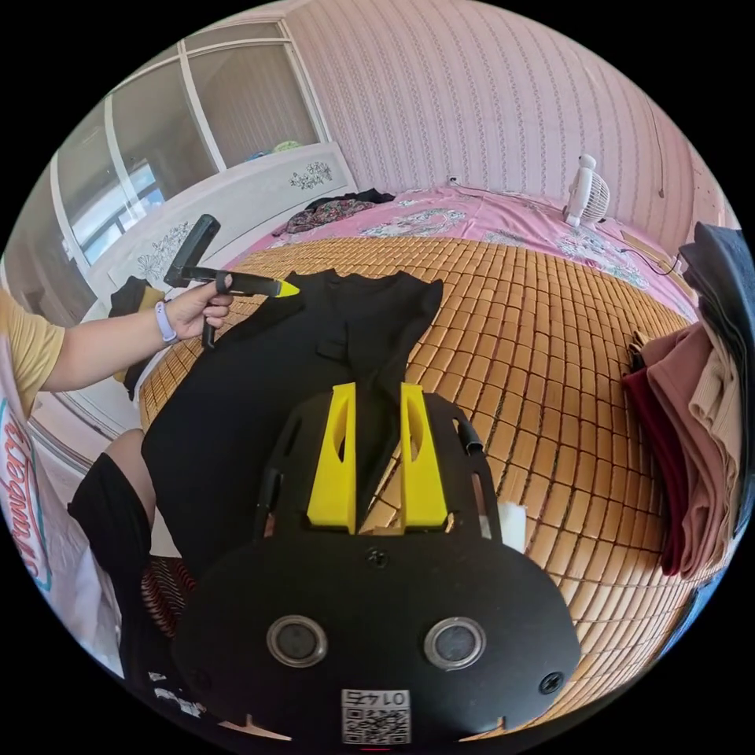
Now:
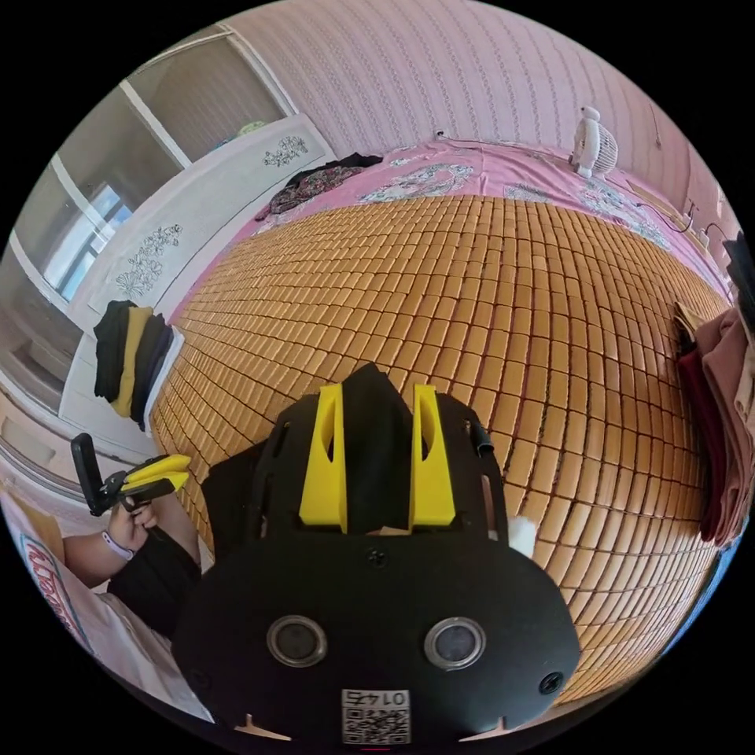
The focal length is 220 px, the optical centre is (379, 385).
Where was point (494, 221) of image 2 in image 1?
[460, 260]
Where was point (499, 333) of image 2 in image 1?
[428, 347]
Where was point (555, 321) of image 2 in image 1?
[483, 341]
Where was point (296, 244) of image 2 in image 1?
[297, 264]
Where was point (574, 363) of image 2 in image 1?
[492, 376]
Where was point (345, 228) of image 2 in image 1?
[339, 256]
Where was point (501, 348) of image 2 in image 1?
[426, 359]
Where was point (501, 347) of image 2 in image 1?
[426, 358]
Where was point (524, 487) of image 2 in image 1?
hidden
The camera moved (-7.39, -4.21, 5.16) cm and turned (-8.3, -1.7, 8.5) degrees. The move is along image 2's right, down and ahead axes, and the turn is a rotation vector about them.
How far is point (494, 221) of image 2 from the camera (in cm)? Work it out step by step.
In image 1: (460, 260)
Lens distortion: too large to triangulate
Depth ≈ 31.4 cm
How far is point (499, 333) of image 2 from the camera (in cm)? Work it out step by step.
In image 1: (428, 347)
Lens distortion: too large to triangulate
Depth ≈ 22.8 cm
